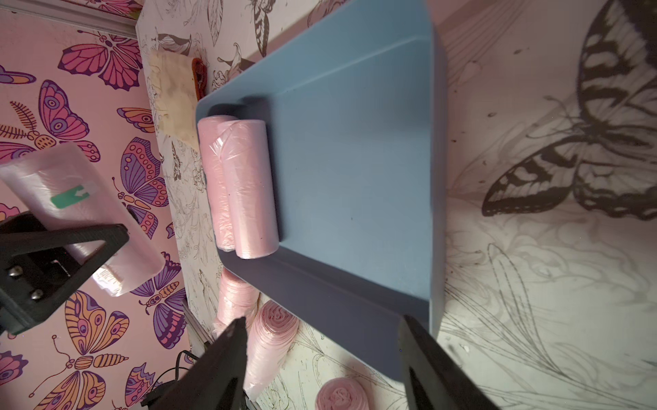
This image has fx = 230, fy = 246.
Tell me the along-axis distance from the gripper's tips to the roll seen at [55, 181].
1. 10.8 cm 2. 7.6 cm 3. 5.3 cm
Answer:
2
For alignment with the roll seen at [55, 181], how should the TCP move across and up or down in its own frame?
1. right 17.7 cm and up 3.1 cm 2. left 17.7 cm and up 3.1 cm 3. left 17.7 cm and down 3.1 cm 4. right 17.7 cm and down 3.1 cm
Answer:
2
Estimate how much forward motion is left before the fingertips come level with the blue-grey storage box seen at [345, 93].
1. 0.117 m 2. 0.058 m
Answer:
1
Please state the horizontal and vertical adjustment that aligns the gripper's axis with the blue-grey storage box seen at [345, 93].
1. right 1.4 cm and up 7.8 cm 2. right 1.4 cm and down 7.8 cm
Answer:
1
